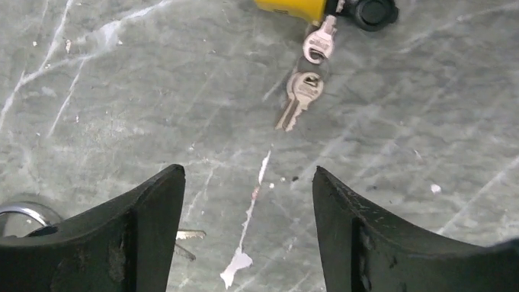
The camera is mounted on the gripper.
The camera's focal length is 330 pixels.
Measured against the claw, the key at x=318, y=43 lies right.
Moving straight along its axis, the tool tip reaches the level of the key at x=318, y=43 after 3.2 in.
